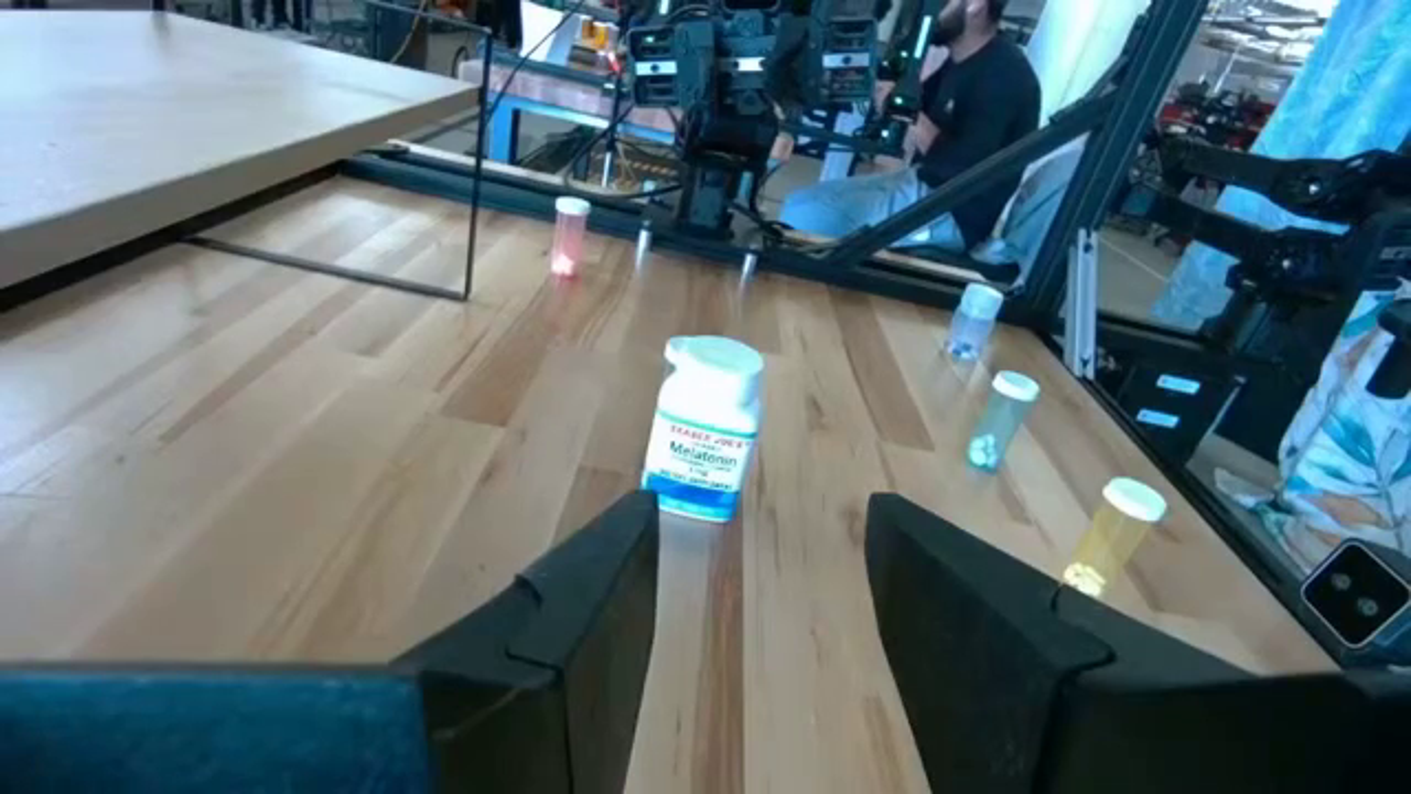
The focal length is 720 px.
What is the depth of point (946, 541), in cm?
8.6
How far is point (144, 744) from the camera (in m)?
0.034
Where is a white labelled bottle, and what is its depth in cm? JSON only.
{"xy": [706, 431], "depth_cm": 33.1}
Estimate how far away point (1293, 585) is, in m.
0.412
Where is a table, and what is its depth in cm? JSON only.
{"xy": [882, 398], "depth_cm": 53.1}
